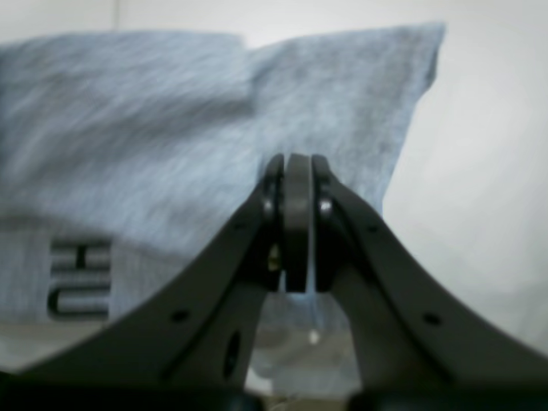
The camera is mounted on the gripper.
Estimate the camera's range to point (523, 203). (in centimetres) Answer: 18.3
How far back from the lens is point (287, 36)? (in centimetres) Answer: 18.5
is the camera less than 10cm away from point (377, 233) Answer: yes
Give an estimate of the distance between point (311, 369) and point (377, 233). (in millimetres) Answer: 162
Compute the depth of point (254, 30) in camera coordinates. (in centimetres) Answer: 18.7
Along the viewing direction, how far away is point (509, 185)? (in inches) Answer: 7.2
